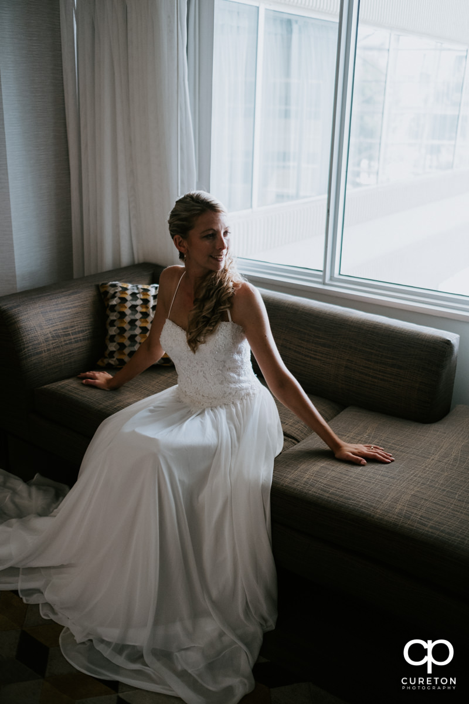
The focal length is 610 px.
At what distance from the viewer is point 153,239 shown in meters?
3.42

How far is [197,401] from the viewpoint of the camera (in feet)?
7.20

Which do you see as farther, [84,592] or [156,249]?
[156,249]

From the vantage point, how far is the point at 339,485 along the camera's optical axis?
1934 millimetres

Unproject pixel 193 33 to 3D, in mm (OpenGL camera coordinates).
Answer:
(-211, 1626, -3100)

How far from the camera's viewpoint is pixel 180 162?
3.20 meters

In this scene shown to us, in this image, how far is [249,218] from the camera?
3406mm

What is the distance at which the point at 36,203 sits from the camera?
338 cm

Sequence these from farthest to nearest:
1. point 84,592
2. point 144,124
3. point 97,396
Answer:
1. point 144,124
2. point 97,396
3. point 84,592

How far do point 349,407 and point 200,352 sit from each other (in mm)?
766

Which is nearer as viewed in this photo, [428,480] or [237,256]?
[428,480]

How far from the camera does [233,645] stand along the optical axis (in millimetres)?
1815

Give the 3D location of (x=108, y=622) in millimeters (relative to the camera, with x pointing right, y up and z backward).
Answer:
(-388, -834, -1872)

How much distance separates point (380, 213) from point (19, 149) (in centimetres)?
191

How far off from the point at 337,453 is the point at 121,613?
87cm

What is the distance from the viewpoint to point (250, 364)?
229 centimetres

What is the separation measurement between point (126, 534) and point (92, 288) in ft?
4.68

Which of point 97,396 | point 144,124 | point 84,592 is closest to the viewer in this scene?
point 84,592

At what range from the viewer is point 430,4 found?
2.59m

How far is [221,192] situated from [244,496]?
2.03 meters

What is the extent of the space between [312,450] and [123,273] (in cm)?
155

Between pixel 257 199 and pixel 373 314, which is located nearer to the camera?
pixel 373 314

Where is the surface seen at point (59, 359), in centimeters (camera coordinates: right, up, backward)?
(-79, -3, -275)
